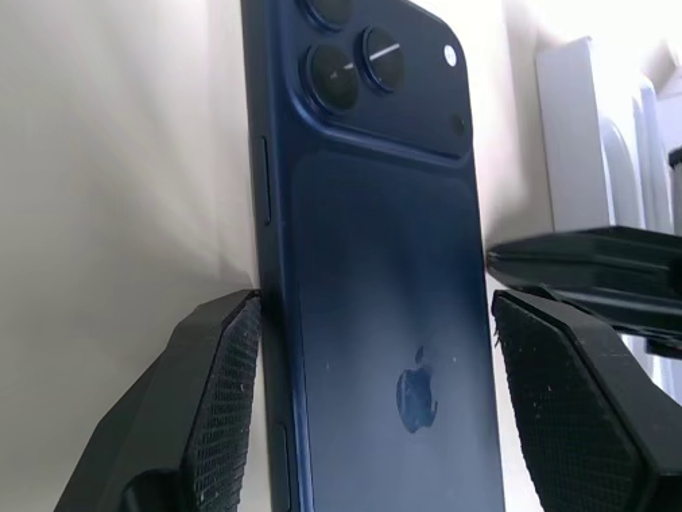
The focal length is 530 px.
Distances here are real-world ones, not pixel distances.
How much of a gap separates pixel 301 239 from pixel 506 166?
0.365 ft

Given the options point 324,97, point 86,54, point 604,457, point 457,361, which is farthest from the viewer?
point 457,361

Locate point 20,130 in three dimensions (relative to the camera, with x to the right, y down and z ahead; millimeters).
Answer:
(-47, -19, 77)

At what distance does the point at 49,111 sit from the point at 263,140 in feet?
0.119

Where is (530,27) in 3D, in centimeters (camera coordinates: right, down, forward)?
(7.5, -9.1, 21.3)

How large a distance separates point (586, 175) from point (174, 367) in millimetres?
180

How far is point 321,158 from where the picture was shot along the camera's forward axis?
109 mm

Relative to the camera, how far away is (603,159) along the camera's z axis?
19.9 cm

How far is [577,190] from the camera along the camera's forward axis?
20.6cm

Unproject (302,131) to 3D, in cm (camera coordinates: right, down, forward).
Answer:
(-0.8, -2.4, 10.5)

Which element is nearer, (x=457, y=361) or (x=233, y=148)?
(x=233, y=148)

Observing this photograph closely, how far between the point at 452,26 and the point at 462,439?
123 millimetres

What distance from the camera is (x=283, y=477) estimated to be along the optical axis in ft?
0.327

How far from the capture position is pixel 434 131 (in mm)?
138

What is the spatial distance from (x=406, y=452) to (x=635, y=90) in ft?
0.740

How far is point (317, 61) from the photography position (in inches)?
4.33

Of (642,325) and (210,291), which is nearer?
(210,291)

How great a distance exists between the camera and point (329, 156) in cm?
11.1

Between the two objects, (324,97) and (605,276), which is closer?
(324,97)

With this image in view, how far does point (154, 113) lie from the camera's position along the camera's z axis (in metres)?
0.093

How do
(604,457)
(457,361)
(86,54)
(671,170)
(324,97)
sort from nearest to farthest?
(604,457) < (86,54) < (324,97) < (457,361) < (671,170)

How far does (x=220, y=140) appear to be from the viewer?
101mm
